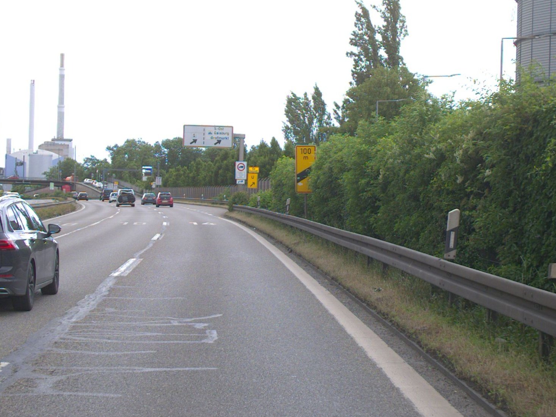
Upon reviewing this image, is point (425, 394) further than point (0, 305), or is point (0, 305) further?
point (0, 305)

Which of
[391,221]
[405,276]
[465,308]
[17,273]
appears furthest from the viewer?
[391,221]

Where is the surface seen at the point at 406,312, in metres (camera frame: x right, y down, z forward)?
(1.49, 1.19, 15.02)

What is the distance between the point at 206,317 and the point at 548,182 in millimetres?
4936

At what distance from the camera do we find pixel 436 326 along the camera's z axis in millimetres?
13257

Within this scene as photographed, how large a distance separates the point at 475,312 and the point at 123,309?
17.2ft

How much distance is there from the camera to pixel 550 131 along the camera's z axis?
13.2m

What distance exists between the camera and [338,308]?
17459 millimetres

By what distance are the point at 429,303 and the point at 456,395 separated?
5.56 m

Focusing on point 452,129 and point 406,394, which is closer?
point 406,394

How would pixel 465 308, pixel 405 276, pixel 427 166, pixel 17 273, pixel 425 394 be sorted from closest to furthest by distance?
pixel 425 394 < pixel 465 308 < pixel 17 273 < pixel 405 276 < pixel 427 166

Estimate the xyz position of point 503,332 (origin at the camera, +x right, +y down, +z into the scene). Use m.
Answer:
(1.98, 1.08, 11.42)

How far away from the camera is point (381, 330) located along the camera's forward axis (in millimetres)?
14722

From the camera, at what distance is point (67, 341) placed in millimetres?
13158

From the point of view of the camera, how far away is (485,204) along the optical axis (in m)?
16.7

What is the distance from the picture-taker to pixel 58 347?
12.7 m

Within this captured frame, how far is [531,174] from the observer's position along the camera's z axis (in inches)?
541

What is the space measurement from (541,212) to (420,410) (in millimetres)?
5089

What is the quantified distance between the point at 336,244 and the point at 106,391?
19.8m

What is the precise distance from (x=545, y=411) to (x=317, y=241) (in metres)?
25.8

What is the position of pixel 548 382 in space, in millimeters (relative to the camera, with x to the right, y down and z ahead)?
(1884, 1200, 9053)

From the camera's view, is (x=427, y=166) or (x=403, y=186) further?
(x=403, y=186)

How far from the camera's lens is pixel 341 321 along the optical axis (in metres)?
15.7
